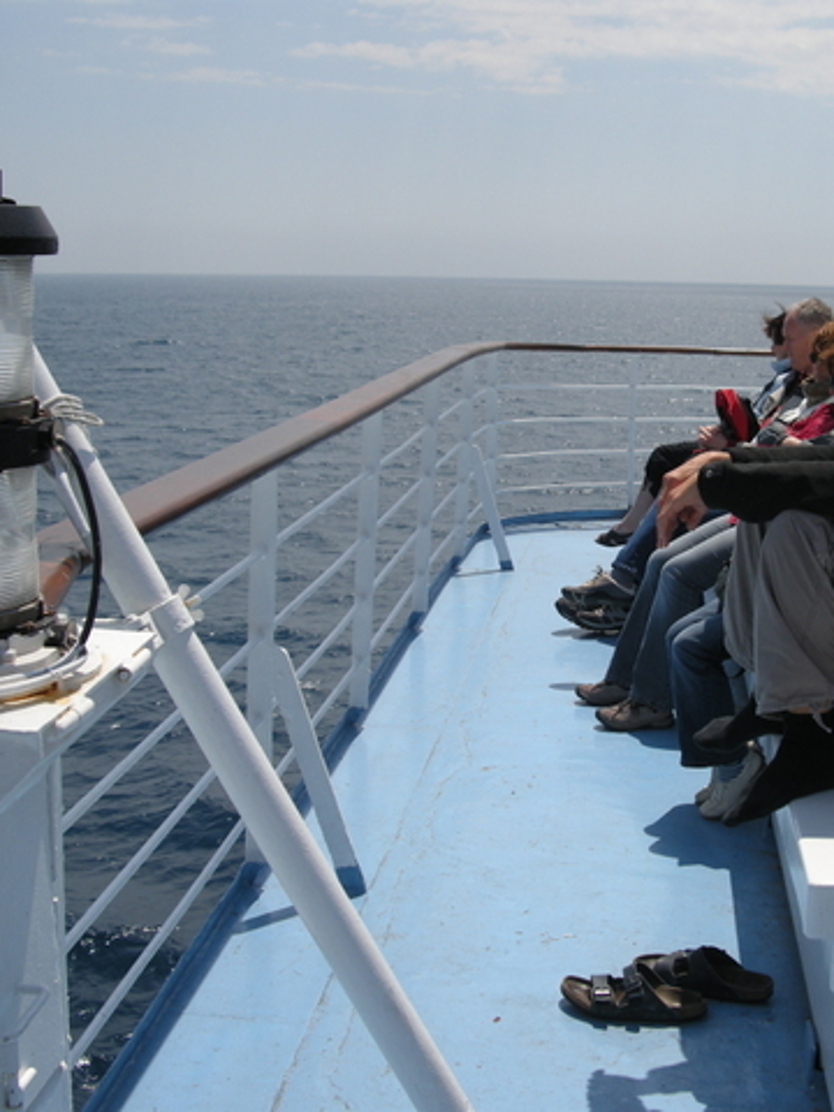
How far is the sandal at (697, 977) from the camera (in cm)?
317.5
